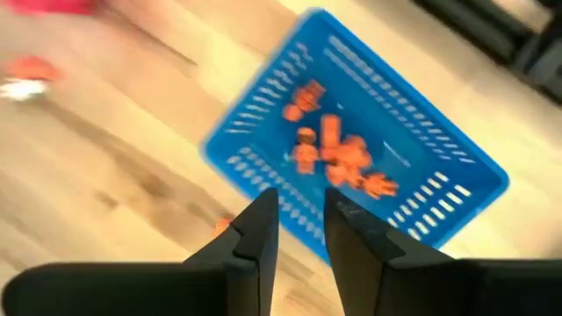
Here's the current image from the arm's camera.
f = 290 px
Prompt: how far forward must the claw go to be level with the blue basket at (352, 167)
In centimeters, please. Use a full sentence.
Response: In the gripper's forward direction, the gap from the tips to the blue basket at (352, 167) measures 10.2 cm.

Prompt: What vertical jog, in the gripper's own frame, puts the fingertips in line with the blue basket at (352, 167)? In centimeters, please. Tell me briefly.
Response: It's 2.7 cm down.

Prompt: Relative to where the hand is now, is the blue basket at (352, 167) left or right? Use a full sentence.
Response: In this image, the blue basket at (352, 167) sits on the gripper's right.

